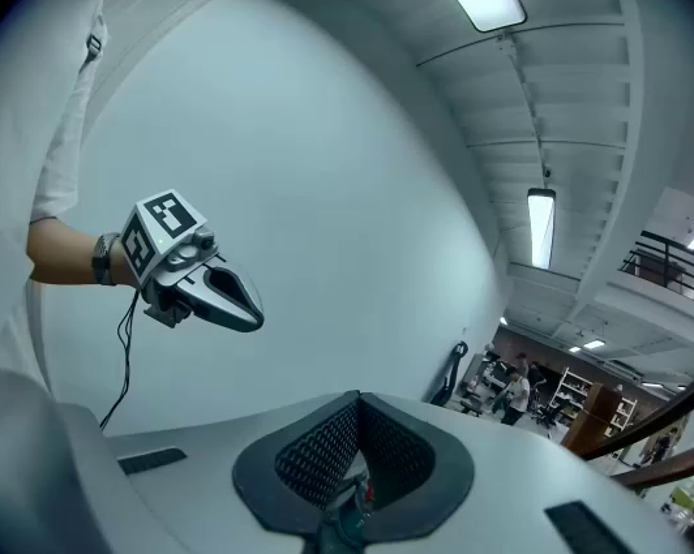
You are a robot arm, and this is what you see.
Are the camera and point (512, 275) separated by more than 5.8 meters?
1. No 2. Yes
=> 1. No
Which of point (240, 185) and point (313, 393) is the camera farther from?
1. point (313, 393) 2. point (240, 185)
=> 1. point (313, 393)
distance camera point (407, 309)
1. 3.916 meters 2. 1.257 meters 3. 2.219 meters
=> 2. 1.257 meters
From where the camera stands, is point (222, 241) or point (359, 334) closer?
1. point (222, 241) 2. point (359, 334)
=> 1. point (222, 241)
